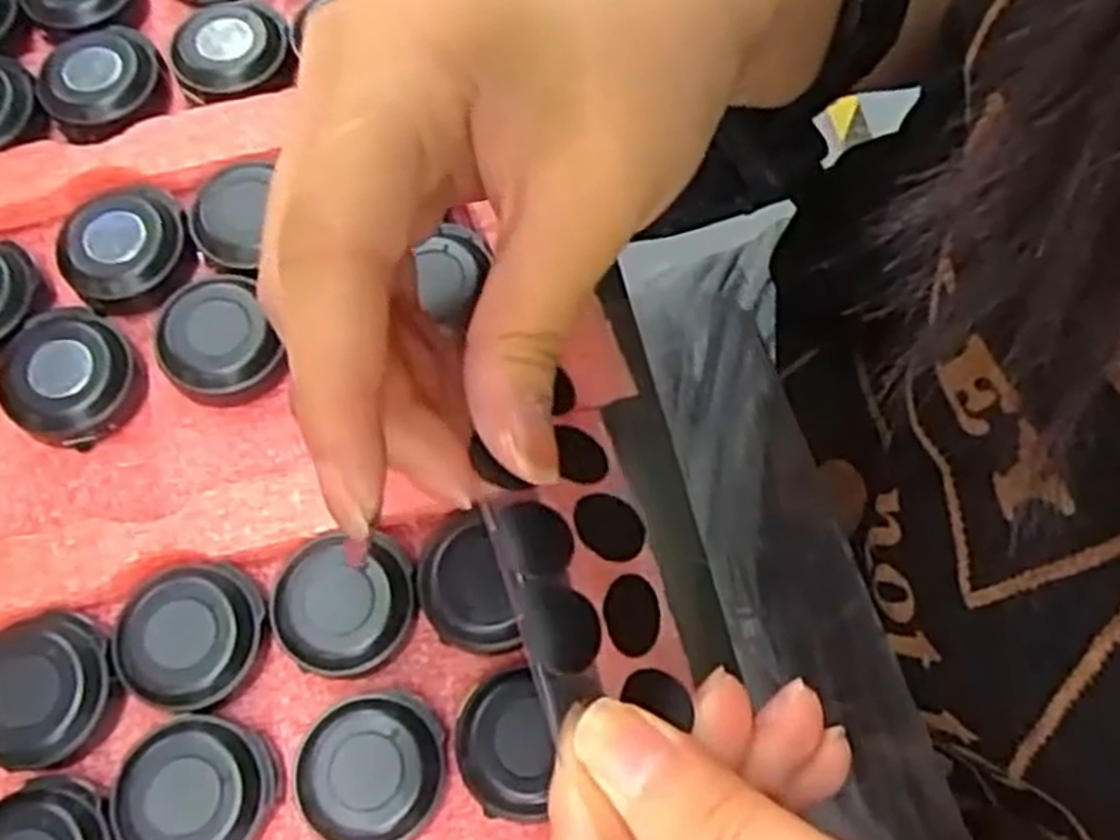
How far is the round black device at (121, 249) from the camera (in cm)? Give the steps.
Endpoints: (55, 248), (189, 248)
Actual size ≈ 3.2 cm
Size in the image = 189 - 55 = 134 px
Focal length ≈ 980 px
Distance = focal length × actual size / size in the image = 980 × 3.2 / 134 = 23.4 cm
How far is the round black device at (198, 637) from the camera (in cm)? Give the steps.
Endpoints: (114, 636), (265, 635)
Actual size ≈ 3.1 cm
Size in the image = √((265 - 114)² + (636 - 635)²) = 151 px
Distance = focal length × actual size / size in the image = 980 × 3.1 / 151 = 20.1 cm
